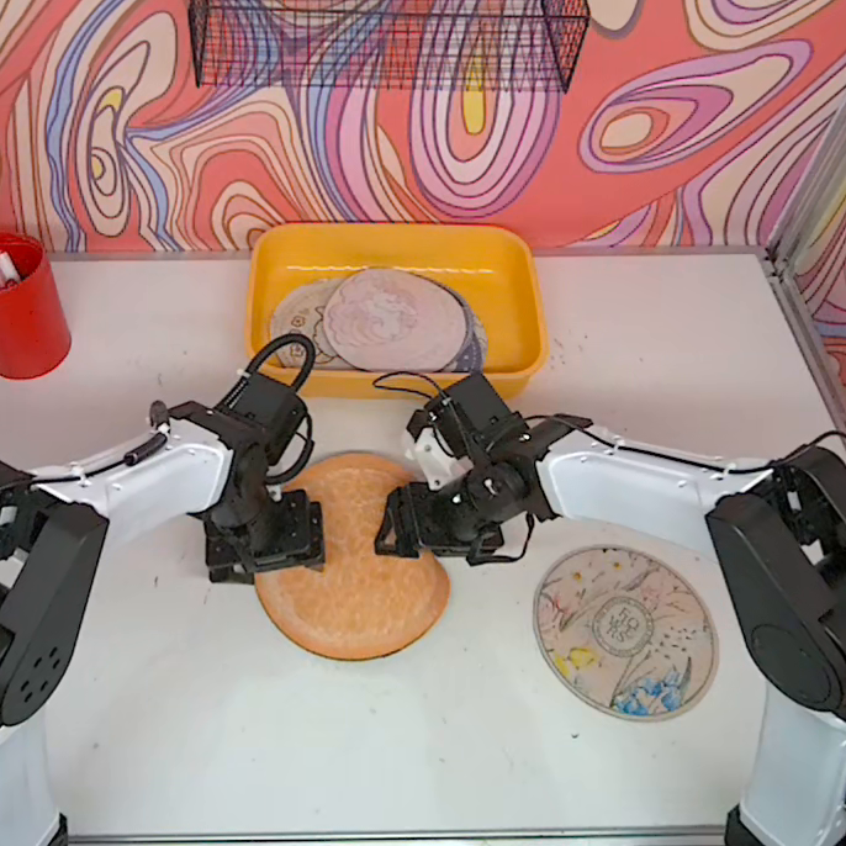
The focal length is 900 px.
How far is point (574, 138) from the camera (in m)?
1.140
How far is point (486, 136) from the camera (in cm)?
113.6
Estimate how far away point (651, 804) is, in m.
0.819
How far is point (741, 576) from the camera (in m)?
0.516
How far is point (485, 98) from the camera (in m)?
1.097
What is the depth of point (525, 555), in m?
0.797
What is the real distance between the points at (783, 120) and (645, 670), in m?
0.689
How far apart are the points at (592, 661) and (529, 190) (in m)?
0.598
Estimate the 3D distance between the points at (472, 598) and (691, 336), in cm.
47.3
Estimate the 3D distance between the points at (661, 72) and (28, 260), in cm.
77.3
